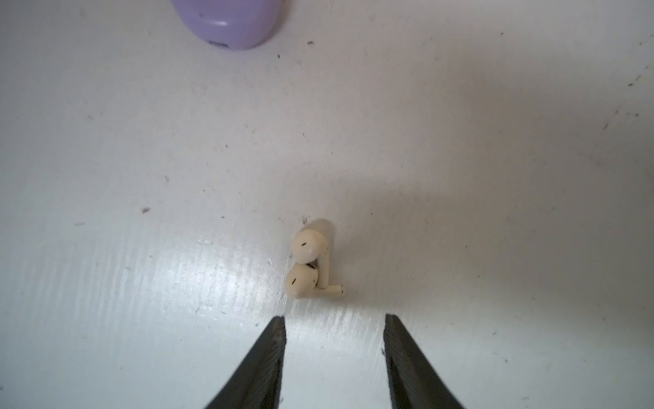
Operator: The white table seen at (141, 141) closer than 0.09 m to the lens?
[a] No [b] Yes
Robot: [a] No
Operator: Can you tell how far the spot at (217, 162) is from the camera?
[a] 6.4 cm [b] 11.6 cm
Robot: [b] 11.6 cm
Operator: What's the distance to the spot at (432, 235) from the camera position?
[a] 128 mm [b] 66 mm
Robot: [a] 128 mm
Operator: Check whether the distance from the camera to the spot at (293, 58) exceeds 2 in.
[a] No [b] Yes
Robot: [b] Yes
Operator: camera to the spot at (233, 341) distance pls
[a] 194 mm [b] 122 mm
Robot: [b] 122 mm
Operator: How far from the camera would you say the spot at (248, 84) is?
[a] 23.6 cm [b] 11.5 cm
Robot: [b] 11.5 cm
